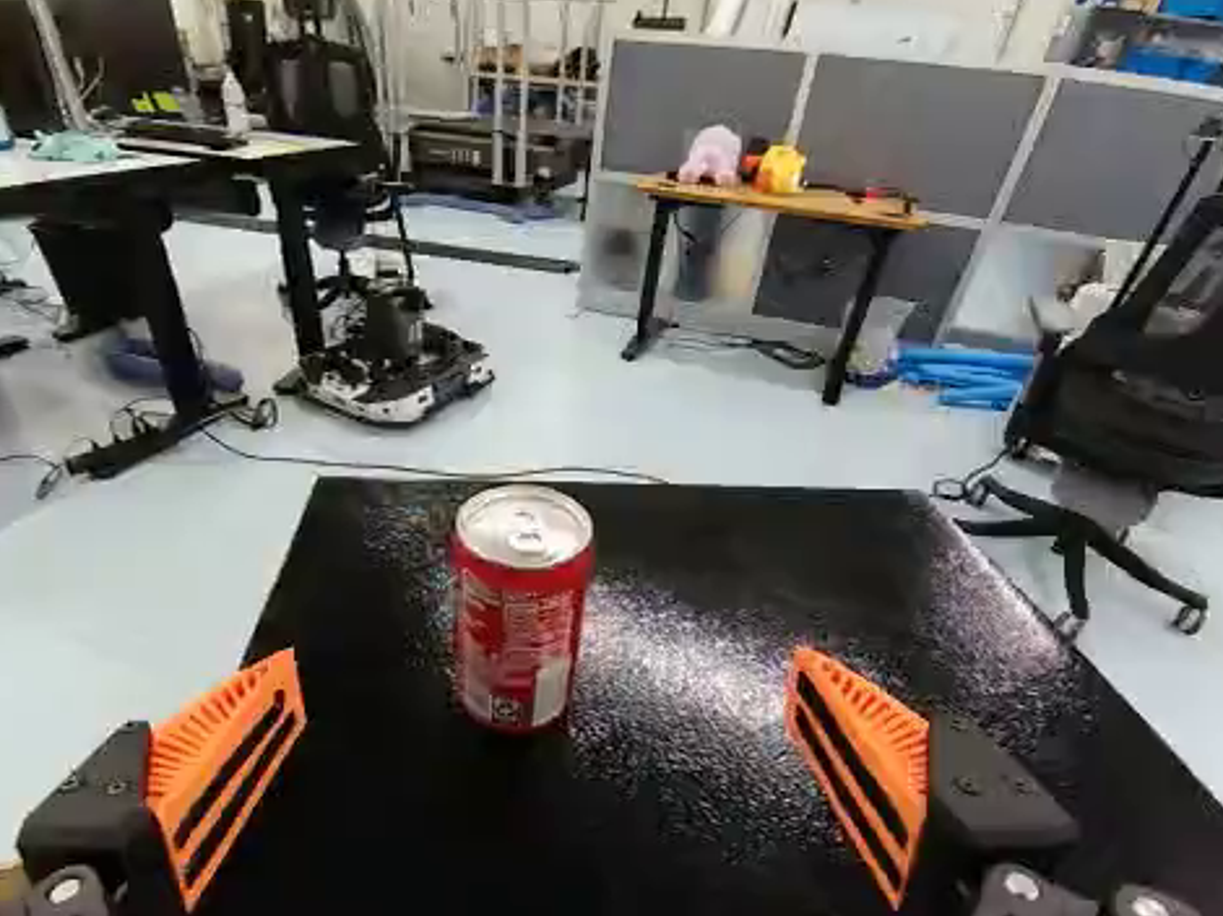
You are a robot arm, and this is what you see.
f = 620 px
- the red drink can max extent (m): 0.1
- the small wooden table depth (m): 2.3
